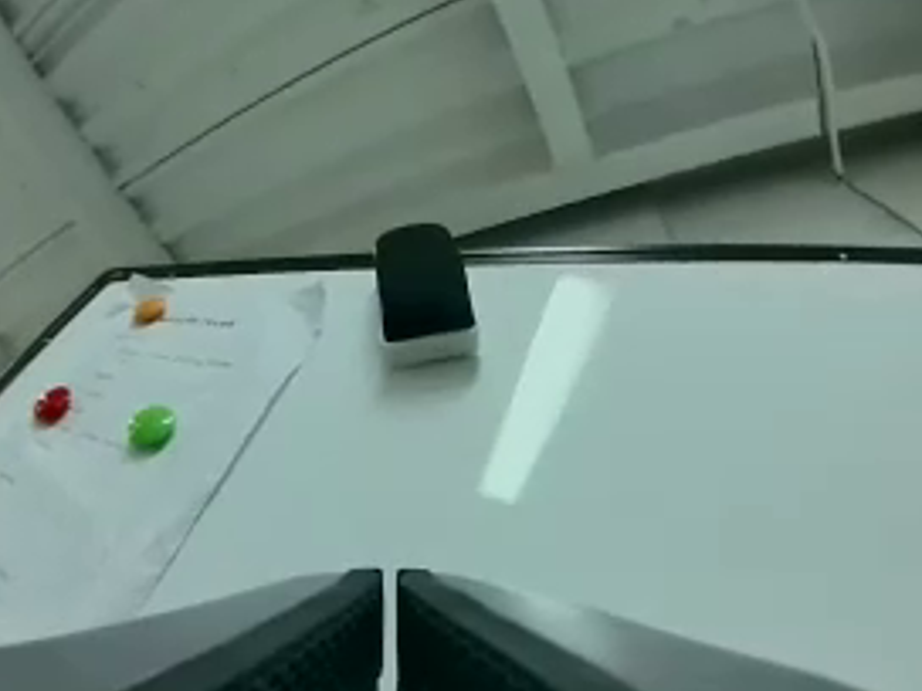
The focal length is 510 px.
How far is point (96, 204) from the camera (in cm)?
181.9
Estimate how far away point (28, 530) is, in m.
0.237
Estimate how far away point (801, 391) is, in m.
0.214
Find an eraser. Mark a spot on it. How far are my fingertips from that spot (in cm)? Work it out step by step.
Where the fingertips would meet: pixel (360, 551), depth ≈ 10.7 cm
Eraser: pixel (425, 286), depth ≈ 28.7 cm
Forward = object depth − fingertip depth = 28.7 − 10.7 = 18.0 cm
Right of the fingertips ≈ 2.6 cm
Down from the fingertips ≈ -6.7 cm
Distance = √(forward² + right² + down²) = √(18.0² + 2.6² + (-6.7)²) = 19.4 cm
